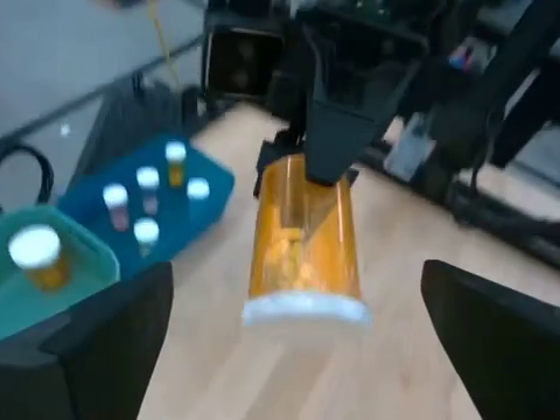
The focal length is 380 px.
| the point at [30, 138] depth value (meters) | 1.606 |
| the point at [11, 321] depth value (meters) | 0.380 |
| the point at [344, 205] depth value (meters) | 0.152 |
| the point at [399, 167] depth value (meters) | 0.634 |
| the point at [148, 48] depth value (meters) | 2.203 |
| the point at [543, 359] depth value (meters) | 0.068 |
